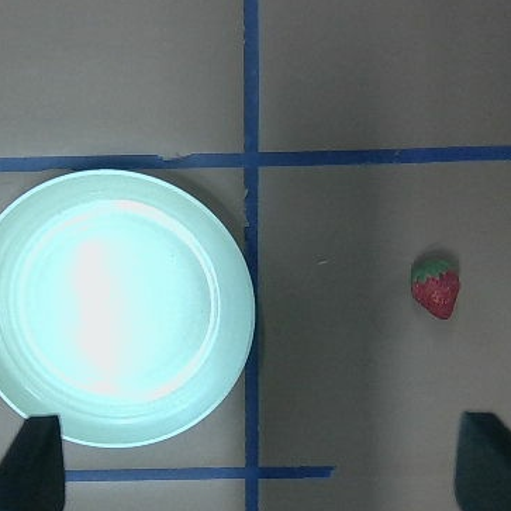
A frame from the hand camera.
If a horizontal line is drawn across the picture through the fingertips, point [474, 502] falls below it.
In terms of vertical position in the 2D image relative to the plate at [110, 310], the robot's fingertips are further down.
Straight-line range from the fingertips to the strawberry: 12.5 inches.
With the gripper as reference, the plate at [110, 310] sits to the left.
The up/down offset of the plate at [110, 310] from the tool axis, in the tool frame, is 2.0 inches down.
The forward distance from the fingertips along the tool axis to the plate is 12.0 inches.
